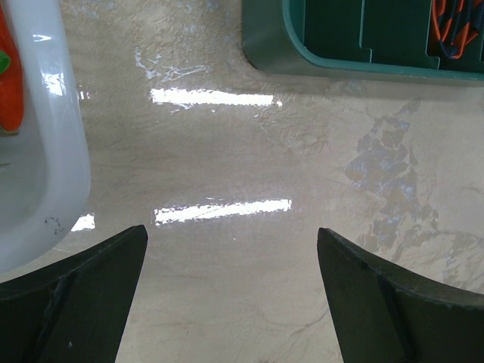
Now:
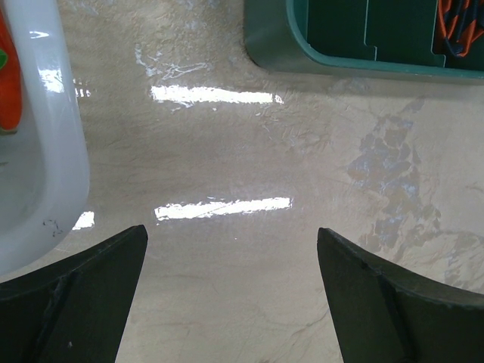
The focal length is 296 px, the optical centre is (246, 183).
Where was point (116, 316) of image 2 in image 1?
on the gripper
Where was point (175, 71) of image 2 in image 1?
[174, 73]
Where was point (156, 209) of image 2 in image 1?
[155, 210]
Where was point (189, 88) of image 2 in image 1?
[188, 90]
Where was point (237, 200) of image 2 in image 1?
[236, 201]
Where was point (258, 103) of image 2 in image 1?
[256, 105]
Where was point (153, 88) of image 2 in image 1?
[152, 90]
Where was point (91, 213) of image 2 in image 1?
[92, 214]
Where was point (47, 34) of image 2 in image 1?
[49, 37]
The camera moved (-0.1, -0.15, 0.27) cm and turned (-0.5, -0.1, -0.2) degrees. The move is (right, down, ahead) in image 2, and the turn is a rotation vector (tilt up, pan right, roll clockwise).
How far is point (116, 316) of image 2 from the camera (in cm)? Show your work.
Match in image 1: it moves with the camera, so can't triangulate
Depth ≈ 11.3 cm
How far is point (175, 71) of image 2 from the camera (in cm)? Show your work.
Match in image 1: (174, 73)
Lens distortion: small
Without the rotation = (174, 73) rotated by (0.5, 0.1, 0.2) degrees = (175, 70)
Parallax in y = 70 - 71 = -1 px, too small to triangulate
Depth ≈ 20.8 cm
